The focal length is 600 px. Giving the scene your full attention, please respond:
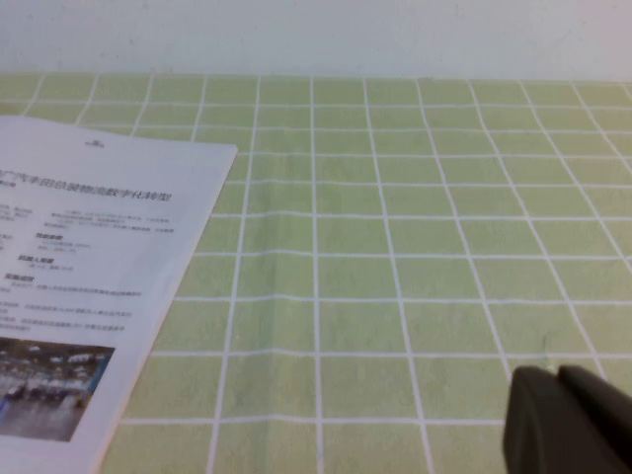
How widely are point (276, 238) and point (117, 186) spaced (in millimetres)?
127

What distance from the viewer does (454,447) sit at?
276 millimetres

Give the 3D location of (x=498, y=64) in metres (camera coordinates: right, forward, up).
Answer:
(0.173, 0.568, 0.174)

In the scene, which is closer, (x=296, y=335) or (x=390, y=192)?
(x=296, y=335)

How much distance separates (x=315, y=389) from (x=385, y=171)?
0.691 ft

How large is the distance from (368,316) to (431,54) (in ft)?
1.059

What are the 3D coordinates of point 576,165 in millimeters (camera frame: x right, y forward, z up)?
(203, 467, 65)

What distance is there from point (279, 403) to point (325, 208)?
6.42 inches

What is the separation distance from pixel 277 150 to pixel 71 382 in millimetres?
246

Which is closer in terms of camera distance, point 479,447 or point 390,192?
point 479,447

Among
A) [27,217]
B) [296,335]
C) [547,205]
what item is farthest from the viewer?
[547,205]

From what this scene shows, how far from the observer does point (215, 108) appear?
1.719ft

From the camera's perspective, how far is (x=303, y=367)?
0.307m

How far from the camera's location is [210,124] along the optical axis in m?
0.501

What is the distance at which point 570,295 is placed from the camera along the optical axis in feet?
1.167

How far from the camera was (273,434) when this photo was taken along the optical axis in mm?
277

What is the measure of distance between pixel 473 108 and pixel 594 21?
0.439ft

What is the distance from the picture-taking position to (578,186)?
446mm

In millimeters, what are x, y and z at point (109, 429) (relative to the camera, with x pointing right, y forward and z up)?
(-94, 276, -82)

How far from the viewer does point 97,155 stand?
0.456m

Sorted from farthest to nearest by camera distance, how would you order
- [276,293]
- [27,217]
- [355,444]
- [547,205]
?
[547,205], [27,217], [276,293], [355,444]

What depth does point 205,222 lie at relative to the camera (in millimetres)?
399

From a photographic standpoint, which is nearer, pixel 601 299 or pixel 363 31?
pixel 601 299
